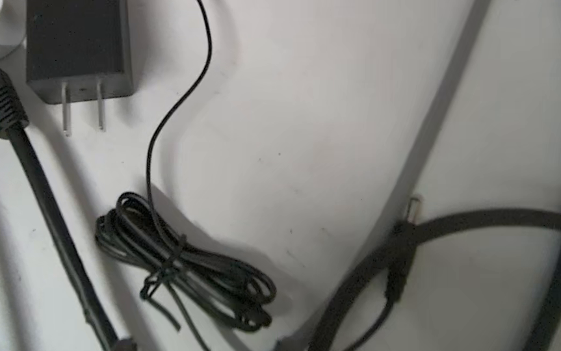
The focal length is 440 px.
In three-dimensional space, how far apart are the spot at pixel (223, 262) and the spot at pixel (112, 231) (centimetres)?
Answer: 4.0 cm.
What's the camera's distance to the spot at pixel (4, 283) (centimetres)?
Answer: 15.0 cm.
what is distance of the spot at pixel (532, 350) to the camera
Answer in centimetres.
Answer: 17.9 cm.
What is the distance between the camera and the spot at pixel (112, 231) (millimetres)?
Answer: 149 mm.
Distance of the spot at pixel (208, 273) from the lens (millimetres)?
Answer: 155 mm.
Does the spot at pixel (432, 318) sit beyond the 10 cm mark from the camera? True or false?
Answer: True.
